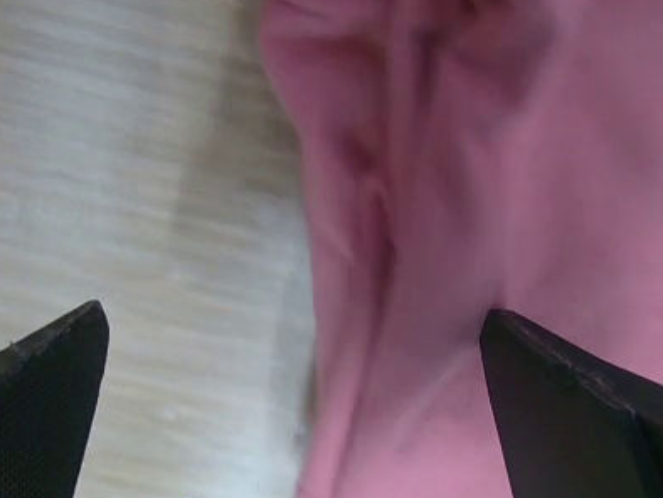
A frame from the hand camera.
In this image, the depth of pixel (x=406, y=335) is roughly 15.6 centimetres.
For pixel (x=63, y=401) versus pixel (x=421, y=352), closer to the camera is pixel (x=63, y=401).
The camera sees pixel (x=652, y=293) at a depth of 17.0 centimetres.
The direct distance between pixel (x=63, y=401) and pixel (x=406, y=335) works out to 7.6 centimetres.
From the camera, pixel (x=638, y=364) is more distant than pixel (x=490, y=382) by 3.2 centimetres.
